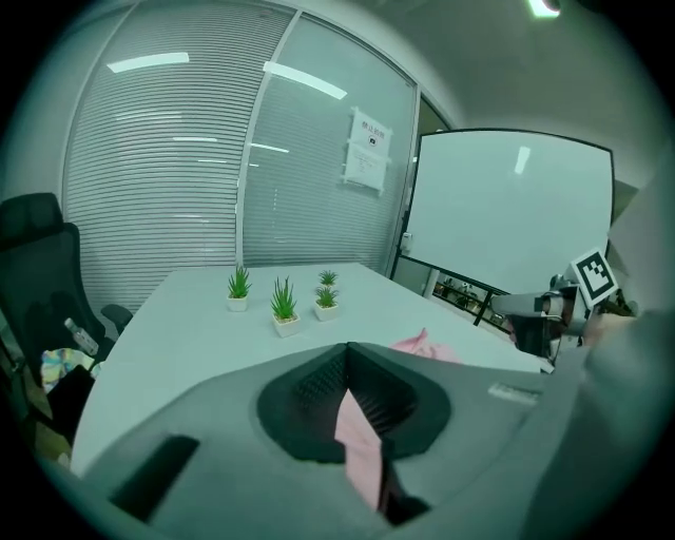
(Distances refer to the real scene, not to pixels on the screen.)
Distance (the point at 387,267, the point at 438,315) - 0.839 m.
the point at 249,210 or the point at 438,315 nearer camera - The point at 438,315.
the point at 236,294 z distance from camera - 0.373 m.
